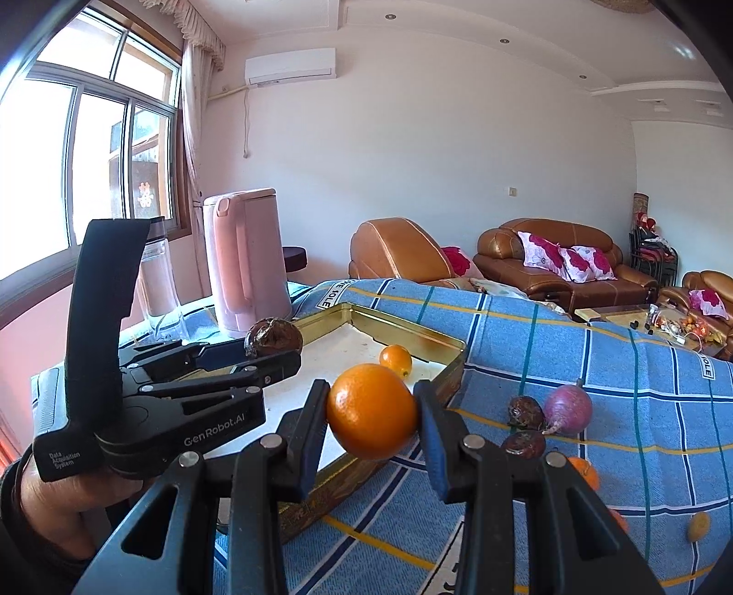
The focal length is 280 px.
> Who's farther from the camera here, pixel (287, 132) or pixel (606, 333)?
pixel (287, 132)
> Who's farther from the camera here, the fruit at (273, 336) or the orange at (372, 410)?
the fruit
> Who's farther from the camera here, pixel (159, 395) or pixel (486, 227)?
pixel (486, 227)
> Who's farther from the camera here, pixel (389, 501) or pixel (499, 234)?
pixel (499, 234)
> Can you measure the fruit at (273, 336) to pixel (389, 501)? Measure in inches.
5.8 in
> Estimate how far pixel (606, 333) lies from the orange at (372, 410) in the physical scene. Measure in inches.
13.6 in
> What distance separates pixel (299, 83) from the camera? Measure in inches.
70.9 in
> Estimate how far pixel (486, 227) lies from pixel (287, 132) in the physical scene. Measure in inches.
81.5 in
